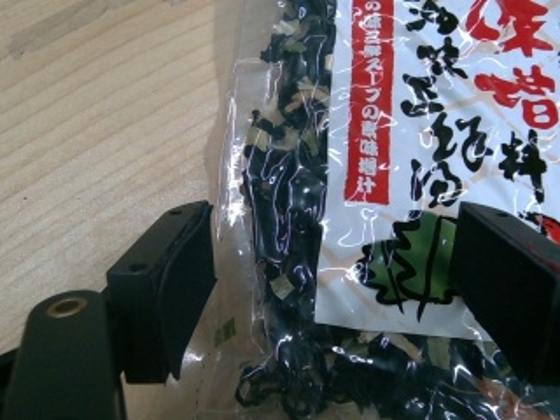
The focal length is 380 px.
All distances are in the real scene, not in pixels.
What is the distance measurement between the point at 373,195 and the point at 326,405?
5.4cm

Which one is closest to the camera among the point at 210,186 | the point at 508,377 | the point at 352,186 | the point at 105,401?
the point at 105,401

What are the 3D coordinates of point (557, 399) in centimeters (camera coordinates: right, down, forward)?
(6.2, 4.2, 8.1)

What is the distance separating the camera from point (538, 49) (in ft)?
0.383

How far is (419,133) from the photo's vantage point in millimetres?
110

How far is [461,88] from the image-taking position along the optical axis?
11.3cm

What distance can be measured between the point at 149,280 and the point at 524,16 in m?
0.137

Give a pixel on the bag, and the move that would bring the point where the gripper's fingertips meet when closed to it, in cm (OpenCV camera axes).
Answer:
(415, 132), offset (2.5, -3.1, -0.3)

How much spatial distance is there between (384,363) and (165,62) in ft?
0.389

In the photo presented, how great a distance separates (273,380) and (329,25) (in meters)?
0.104

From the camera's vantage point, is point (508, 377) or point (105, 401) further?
point (508, 377)

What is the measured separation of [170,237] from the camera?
76 millimetres

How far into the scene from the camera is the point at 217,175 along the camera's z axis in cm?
12.4

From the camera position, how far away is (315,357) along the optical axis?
8.3cm

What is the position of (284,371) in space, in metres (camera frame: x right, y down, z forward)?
(0.001, 0.035, 0.083)

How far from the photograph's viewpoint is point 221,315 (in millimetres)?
92

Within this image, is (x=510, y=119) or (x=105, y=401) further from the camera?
(x=510, y=119)

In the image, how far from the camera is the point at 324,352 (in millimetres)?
83
